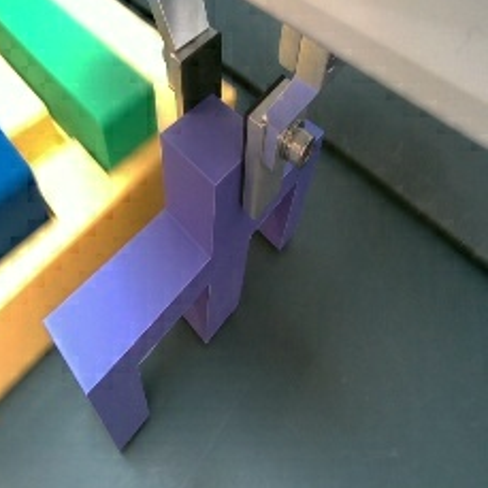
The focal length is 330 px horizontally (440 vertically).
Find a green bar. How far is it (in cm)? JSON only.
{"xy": [103, 103], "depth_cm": 17.9}
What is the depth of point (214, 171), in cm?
13.4
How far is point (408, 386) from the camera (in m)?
0.20
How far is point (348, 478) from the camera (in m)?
0.17
